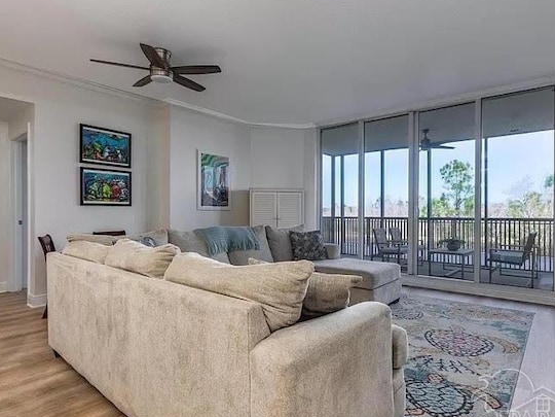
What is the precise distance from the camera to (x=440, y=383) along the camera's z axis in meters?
2.12

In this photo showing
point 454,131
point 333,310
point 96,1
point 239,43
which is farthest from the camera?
point 454,131

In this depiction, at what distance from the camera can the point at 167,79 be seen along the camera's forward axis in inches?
133

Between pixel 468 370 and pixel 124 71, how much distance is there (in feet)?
14.2

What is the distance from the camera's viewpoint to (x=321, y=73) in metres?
4.06

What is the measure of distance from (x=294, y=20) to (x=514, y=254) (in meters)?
3.87

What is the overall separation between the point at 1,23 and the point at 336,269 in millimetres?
3731

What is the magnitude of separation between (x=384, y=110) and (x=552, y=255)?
2.95 metres

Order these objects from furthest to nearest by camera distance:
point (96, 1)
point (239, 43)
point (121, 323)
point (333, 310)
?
point (239, 43) > point (96, 1) > point (121, 323) > point (333, 310)

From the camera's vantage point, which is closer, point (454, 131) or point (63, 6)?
point (63, 6)

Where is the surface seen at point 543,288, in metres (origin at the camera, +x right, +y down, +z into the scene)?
(3.22, 0.97, 4.15)

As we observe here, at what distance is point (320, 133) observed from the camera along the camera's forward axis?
6.42m

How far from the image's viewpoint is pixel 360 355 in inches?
52.5

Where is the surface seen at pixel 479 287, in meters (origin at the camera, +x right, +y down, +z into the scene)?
(2.66, 1.04, 4.54)

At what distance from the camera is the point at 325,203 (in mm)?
6376

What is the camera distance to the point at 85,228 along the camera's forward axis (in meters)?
4.50

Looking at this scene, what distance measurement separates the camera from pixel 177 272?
1.60m

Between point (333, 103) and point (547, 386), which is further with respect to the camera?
point (333, 103)

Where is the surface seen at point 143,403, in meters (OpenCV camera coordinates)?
(-0.60, 0.88, 1.63)

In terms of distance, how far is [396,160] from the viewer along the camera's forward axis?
5475 mm

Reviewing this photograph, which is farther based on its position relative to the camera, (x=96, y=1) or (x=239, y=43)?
(x=239, y=43)

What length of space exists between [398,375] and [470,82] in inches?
153

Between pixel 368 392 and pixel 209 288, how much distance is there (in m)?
0.75
